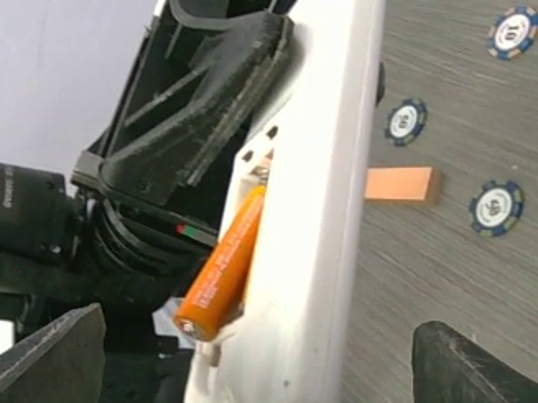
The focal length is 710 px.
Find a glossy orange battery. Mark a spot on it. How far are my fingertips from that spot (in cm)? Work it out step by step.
Where the fingertips would meet: at (254, 334), depth ~ 14.9 cm
Glossy orange battery: at (209, 305), depth ~ 16.4 cm
Forward = object depth - fingertip depth = 16.4 - 14.9 = 1.5 cm
Right of the fingertips ~ -1.1 cm
Down from the fingertips ~ -0.5 cm
Straight-line distance = sqrt(forward**2 + right**2 + down**2) = sqrt(1.5**2 + (-1.1)**2 + (-0.5)**2) = 1.9 cm
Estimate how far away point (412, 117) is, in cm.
55.8
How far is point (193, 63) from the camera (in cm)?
25.6
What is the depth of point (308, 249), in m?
0.150
